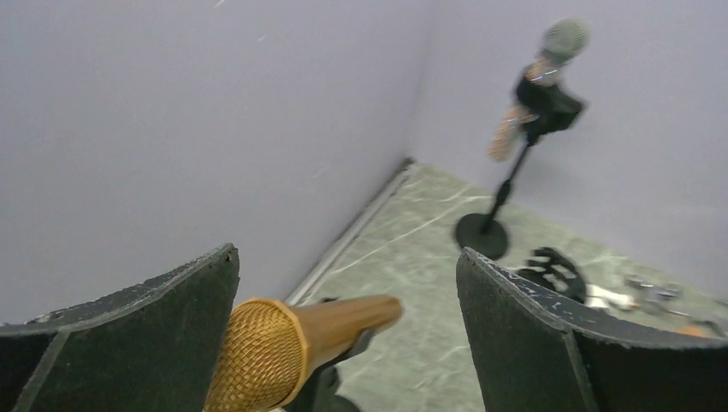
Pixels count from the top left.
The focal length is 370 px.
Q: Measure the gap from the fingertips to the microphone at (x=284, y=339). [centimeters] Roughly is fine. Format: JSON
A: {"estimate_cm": 5}
